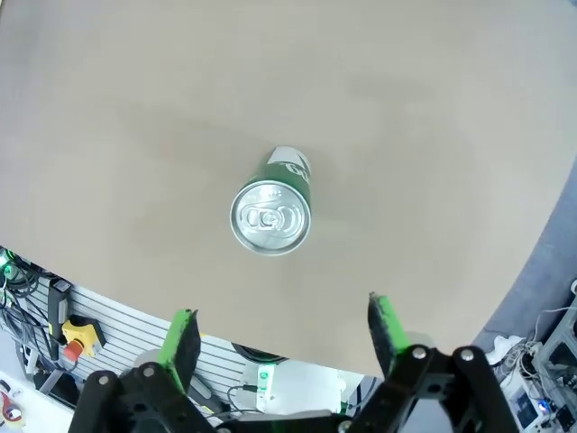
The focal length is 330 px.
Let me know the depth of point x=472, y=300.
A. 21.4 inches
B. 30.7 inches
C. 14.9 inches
C
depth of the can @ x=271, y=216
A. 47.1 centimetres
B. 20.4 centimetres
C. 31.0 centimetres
B
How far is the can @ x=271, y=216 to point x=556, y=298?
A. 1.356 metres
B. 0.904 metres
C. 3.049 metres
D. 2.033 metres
D
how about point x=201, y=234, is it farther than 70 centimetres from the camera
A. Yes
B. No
B
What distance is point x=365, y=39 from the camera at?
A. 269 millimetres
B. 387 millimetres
A
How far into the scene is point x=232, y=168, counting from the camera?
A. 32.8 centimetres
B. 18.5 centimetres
A
